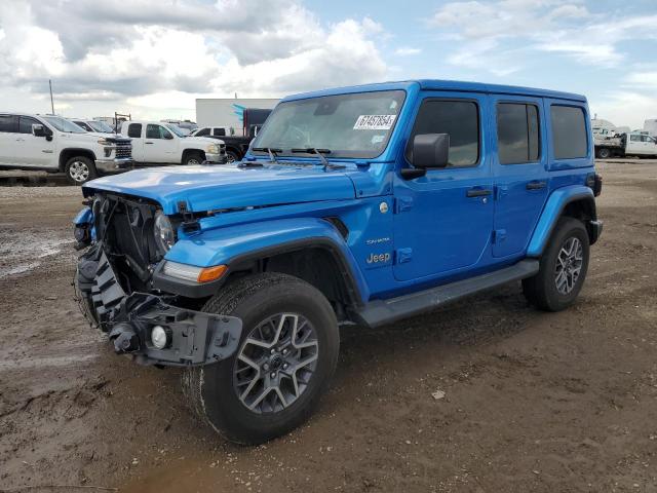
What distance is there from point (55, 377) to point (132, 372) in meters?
0.52

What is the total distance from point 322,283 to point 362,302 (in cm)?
30

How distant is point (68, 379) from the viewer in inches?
149

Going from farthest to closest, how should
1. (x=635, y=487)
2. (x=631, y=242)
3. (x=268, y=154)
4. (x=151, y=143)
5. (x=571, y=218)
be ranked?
(x=151, y=143), (x=631, y=242), (x=571, y=218), (x=268, y=154), (x=635, y=487)

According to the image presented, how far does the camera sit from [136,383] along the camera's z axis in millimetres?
3738

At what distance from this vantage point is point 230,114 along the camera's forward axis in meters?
33.0

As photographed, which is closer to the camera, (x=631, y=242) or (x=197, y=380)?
(x=197, y=380)

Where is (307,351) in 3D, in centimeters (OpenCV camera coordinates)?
(-12, 62, 315)

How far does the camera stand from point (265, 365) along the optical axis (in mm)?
2969

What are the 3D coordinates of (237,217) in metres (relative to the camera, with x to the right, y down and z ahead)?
(-0.49, -0.16, 2.89)

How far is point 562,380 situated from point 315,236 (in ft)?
7.10

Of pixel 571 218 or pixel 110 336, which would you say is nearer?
pixel 110 336

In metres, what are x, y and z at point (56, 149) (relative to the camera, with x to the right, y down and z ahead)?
(-7.23, -2.58, 14.34)

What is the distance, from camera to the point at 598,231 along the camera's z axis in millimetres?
5523

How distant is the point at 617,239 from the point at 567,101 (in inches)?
177

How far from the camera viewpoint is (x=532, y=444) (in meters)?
3.04

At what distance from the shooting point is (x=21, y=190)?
13.6 m

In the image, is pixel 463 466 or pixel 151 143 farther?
pixel 151 143

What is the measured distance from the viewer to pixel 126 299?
2900 mm

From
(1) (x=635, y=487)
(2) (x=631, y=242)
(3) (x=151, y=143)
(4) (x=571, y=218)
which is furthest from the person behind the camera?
(3) (x=151, y=143)

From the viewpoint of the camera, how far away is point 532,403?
3.50 metres

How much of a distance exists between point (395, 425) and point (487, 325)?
79.6 inches

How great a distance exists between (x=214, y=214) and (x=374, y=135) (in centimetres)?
138
